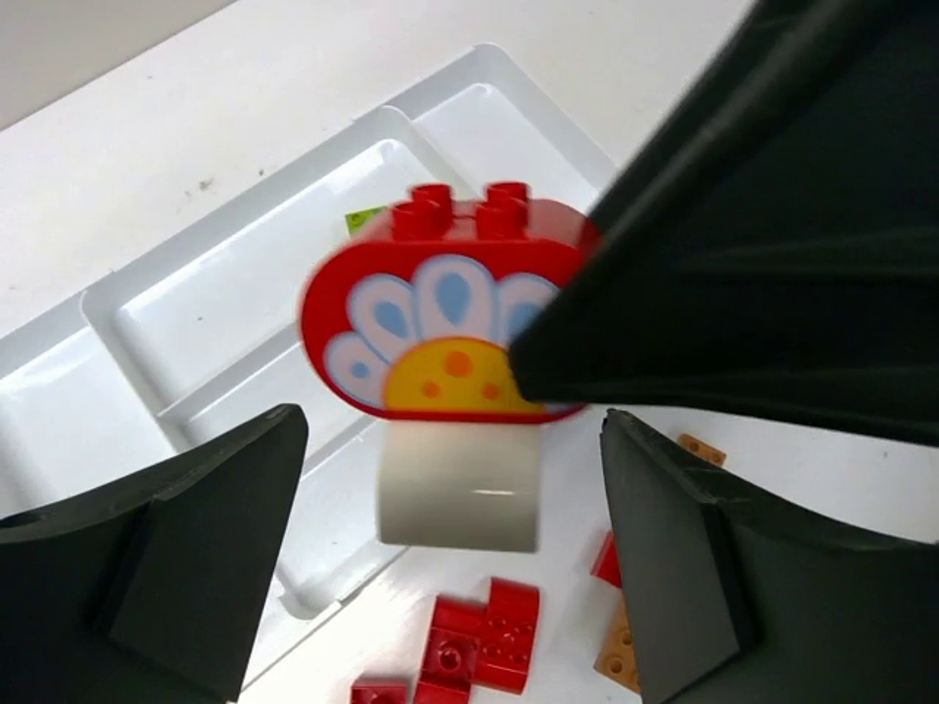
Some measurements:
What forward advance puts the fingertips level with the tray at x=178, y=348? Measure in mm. Looking down the gripper's axis, the fingertips are behind the tray at x=178, y=348 by 176 mm.
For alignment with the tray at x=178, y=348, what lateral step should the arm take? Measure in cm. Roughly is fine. Seen from the wrist camera, the tray at x=178, y=348 is offset from the fingertips by 20 cm to the left.
